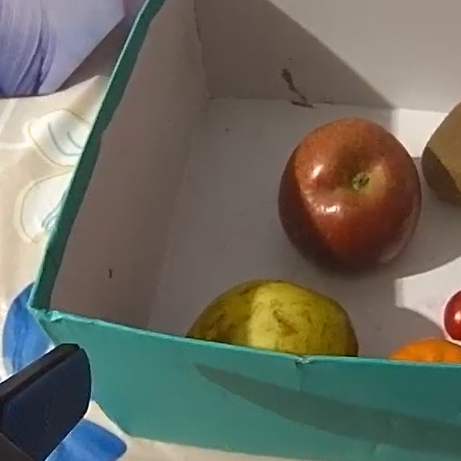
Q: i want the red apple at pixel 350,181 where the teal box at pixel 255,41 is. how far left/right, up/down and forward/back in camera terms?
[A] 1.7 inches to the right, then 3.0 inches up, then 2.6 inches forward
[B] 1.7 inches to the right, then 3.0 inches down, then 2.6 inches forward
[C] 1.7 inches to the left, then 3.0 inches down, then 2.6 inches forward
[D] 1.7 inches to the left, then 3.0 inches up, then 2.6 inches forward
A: [D] 1.7 inches to the left, then 3.0 inches up, then 2.6 inches forward
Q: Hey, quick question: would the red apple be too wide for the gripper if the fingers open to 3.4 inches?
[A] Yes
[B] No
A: [B] No
